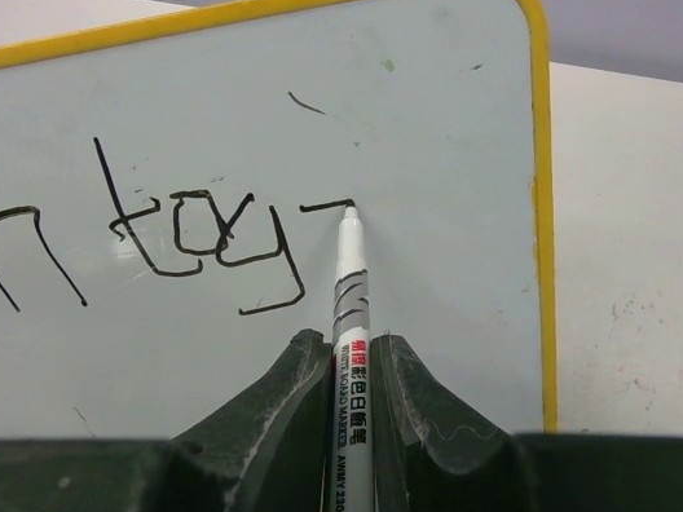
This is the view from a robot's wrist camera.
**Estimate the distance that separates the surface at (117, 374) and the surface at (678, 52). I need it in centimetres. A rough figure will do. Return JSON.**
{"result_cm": 51}

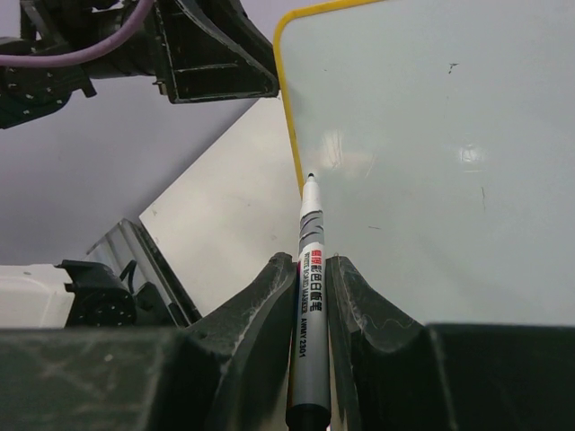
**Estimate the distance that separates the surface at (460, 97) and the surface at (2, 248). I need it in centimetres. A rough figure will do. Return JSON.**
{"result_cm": 71}

